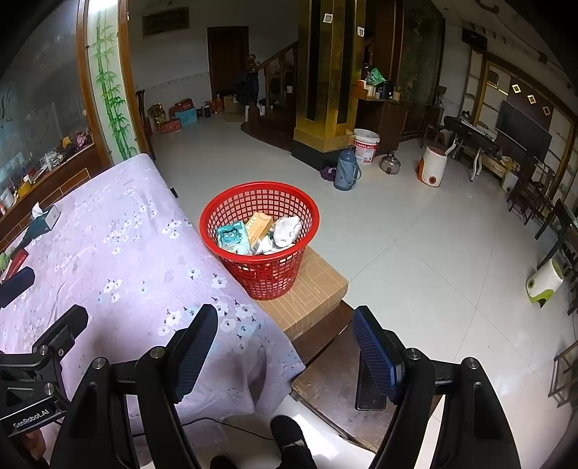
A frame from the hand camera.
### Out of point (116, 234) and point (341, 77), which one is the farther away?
point (341, 77)

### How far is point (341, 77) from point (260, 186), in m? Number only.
1.75

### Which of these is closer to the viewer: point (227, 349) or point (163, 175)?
point (227, 349)

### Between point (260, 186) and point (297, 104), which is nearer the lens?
point (260, 186)

